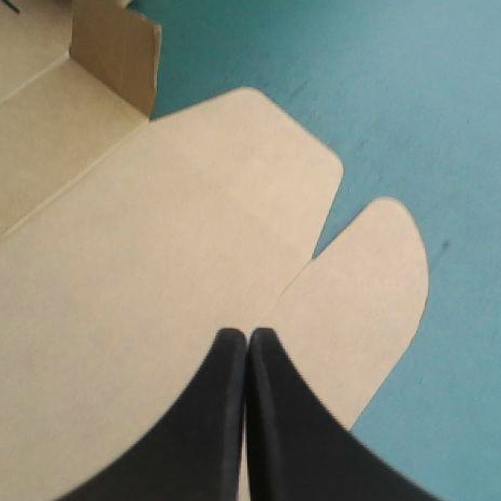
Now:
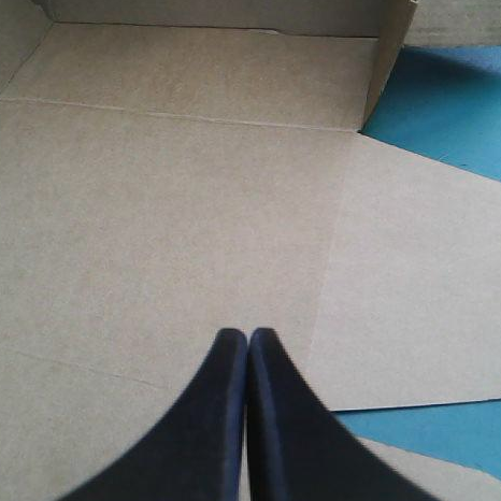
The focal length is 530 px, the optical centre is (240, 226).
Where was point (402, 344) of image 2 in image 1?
hidden
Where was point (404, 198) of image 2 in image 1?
hidden
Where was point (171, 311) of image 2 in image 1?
[62, 432]
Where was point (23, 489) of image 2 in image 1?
out of view
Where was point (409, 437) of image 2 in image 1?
out of view
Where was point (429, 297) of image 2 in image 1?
hidden
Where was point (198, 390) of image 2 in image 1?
on the gripper
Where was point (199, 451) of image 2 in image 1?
on the gripper
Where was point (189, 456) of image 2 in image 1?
on the gripper
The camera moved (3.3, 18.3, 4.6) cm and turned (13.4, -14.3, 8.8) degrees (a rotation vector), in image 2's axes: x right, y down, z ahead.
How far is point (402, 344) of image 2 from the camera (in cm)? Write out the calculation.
Same point in image 1: hidden, so can't triangulate
Depth ≈ 25.8 cm
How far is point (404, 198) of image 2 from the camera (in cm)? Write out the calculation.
Same point in image 1: hidden, so can't triangulate
Depth ≈ 30.8 cm
